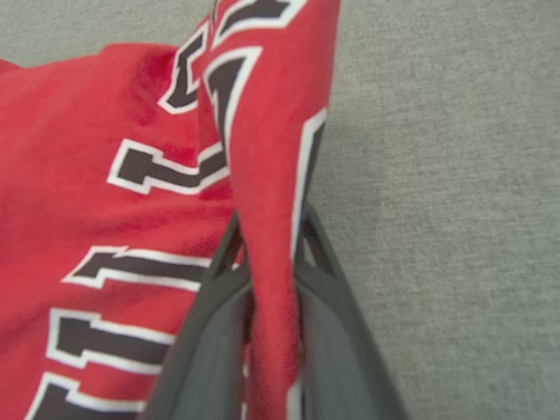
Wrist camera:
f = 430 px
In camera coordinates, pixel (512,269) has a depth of 11.7 cm.
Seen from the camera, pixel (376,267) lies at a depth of 12.4 cm.
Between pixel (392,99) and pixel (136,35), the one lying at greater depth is pixel (136,35).
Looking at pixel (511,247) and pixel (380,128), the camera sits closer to pixel (511,247).
